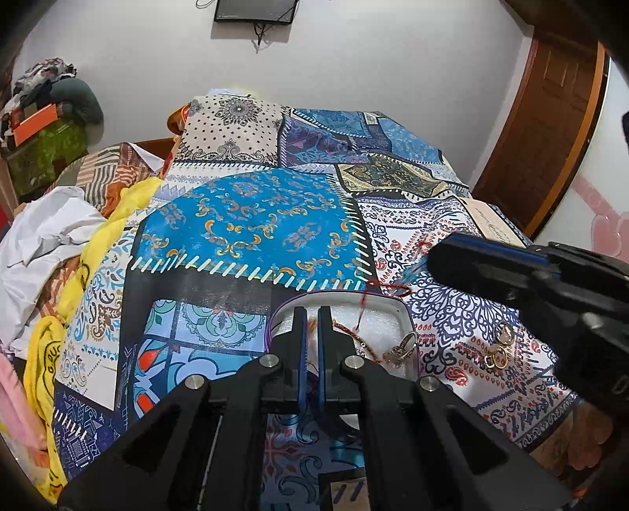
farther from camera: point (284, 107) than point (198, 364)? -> Yes
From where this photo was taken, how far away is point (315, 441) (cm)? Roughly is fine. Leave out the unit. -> 11
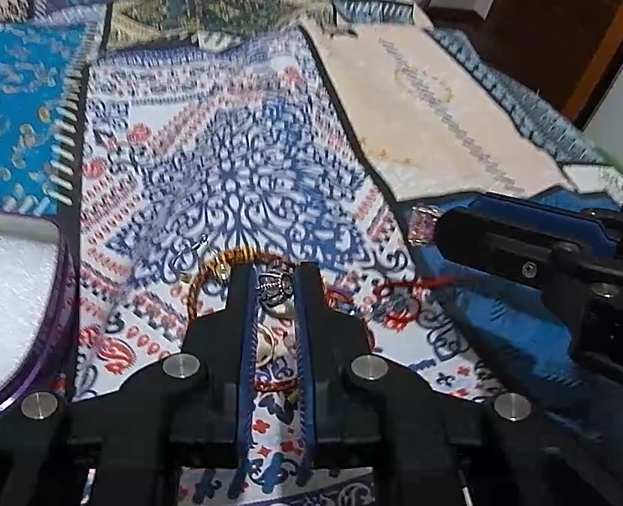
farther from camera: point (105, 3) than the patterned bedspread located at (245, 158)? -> Yes
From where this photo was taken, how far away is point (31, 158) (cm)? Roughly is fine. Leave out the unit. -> 23
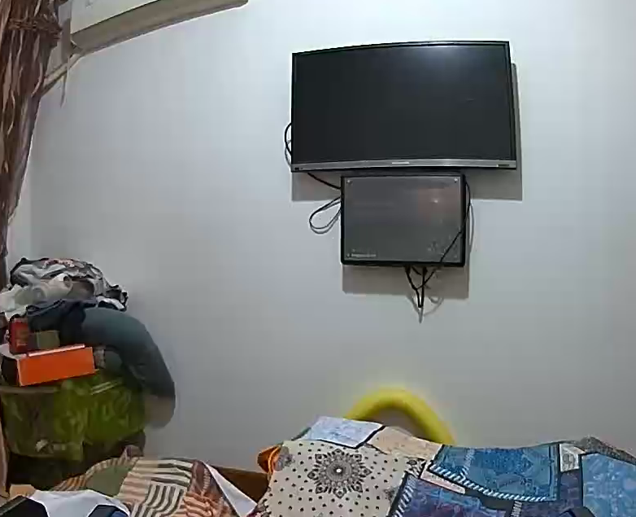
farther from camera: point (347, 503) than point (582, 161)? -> No
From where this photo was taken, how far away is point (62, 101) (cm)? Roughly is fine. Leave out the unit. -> 211
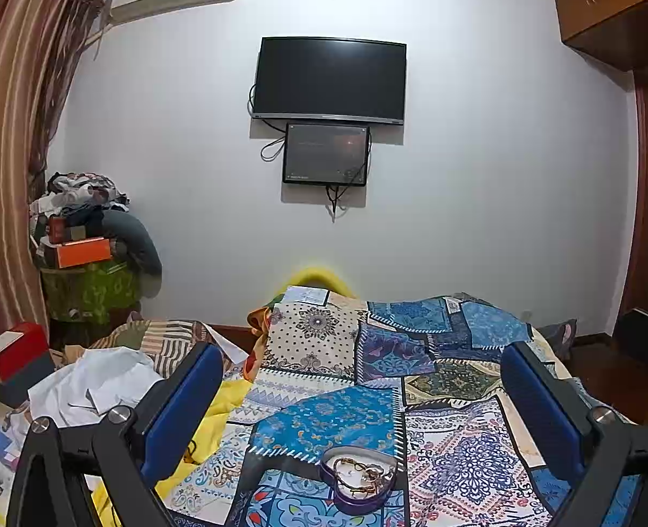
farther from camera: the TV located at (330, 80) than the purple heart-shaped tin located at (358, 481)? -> Yes
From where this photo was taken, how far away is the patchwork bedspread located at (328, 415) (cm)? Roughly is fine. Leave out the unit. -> 50
